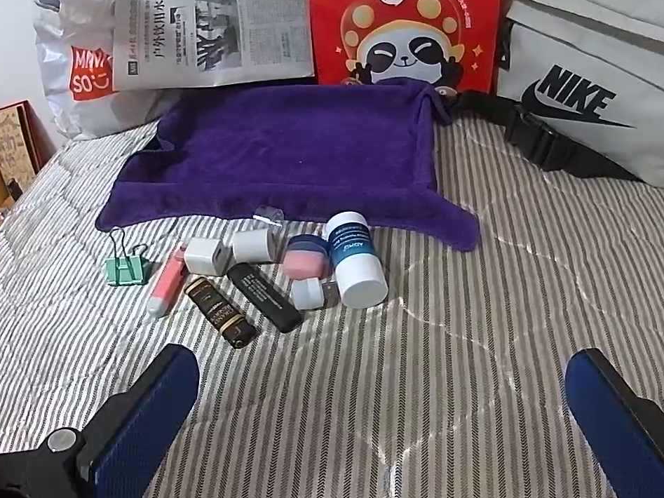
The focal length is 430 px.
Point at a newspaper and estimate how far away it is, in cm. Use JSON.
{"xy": [212, 12], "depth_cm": 47.9}
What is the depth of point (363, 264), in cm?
31.8
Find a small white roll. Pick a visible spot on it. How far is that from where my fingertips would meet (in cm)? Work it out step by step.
Where the fingertips would meet: at (385, 343), depth ~ 12.9 cm
Small white roll: at (254, 246), depth ~ 34.9 cm
Ahead = object depth - fingertip depth = 34.9 - 12.9 = 22.0 cm
Right of the fingertips ~ -10.7 cm
Down from the fingertips ~ -1.8 cm
Straight-line distance = sqrt(ahead**2 + right**2 + down**2) = sqrt(22.0**2 + (-10.7)**2 + (-1.8)**2) = 24.5 cm
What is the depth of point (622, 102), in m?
0.391
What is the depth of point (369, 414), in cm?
26.4
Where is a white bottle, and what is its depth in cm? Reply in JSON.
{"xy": [360, 275], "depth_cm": 31.2}
